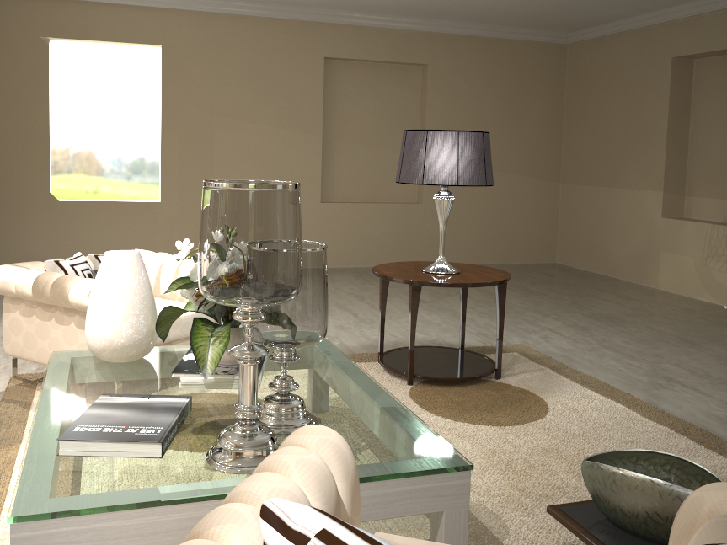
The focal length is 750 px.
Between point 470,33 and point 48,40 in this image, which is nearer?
point 48,40

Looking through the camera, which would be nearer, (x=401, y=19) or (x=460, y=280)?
(x=460, y=280)

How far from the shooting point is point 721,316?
17.6 feet

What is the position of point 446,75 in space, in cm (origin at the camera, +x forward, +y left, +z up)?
(709, -80, 190)

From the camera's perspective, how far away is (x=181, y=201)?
6466mm

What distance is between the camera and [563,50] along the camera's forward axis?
7.47m

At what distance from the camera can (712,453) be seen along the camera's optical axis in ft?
9.23

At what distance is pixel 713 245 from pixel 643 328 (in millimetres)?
1426

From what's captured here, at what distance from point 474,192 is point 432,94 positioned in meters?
1.06

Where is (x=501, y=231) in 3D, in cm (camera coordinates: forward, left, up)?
(755, -139, 42)

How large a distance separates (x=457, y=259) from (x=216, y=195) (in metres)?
5.90

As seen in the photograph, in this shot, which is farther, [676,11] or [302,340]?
[676,11]

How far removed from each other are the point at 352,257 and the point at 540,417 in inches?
161

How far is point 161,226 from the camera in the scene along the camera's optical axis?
6.44 m

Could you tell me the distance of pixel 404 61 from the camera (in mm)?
6927

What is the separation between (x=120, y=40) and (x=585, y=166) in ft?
14.7

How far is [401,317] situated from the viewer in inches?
196

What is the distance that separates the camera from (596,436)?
2.93 m

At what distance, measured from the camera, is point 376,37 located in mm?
6802

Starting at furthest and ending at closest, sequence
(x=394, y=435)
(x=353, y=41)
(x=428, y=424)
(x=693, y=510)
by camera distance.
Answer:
1. (x=353, y=41)
2. (x=394, y=435)
3. (x=428, y=424)
4. (x=693, y=510)

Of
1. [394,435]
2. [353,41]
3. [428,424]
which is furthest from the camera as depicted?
[353,41]

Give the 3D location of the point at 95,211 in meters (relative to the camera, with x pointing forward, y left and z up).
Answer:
(6.25, 2.27, 0.52)

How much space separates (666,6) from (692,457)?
180 inches
